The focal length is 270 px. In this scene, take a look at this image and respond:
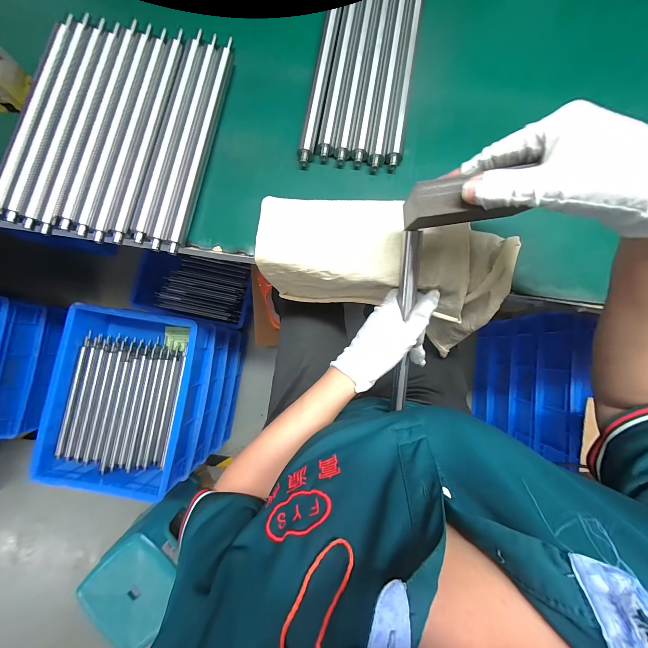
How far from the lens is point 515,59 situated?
0.406m

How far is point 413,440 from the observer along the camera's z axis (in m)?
0.222

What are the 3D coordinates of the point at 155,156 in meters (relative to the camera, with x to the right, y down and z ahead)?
(-0.190, -0.189, 0.308)

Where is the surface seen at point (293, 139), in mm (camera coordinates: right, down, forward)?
(-36, -219, 326)

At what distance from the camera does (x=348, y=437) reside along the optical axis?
0.769ft

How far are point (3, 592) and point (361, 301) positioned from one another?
5.489 feet

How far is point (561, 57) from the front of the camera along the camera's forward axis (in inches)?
15.88

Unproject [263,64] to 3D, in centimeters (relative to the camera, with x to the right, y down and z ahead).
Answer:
(-7.4, -32.0, 33.7)

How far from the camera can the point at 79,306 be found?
636 millimetres

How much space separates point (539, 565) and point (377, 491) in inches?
3.54

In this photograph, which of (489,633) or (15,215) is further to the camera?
(15,215)

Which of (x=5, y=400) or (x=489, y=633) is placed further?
(x=5, y=400)

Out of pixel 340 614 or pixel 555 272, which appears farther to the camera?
pixel 555 272

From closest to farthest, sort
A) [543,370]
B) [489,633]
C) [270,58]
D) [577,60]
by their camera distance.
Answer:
[489,633]
[270,58]
[577,60]
[543,370]

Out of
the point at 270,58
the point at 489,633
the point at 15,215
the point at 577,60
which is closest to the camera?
the point at 489,633

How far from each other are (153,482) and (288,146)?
74.9cm

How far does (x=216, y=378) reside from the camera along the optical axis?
2.642 ft

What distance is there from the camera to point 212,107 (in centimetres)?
32.4

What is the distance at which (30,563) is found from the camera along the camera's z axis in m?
0.919

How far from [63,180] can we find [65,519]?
1355 mm

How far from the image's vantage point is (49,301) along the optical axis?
1.140m

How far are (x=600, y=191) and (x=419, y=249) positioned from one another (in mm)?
133

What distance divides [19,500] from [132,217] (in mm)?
1549
